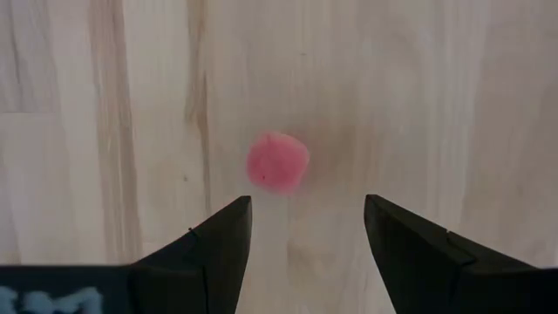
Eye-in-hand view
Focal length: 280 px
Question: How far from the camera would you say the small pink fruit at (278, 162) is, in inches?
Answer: 5.7in

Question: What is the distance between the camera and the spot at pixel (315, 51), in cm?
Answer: 14.4cm

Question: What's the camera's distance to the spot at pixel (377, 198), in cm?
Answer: 10.3cm

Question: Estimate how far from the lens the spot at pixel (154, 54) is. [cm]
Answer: 15.6cm

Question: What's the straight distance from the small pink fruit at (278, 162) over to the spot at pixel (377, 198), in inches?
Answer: 2.2in

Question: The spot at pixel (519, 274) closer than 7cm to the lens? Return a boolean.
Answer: true

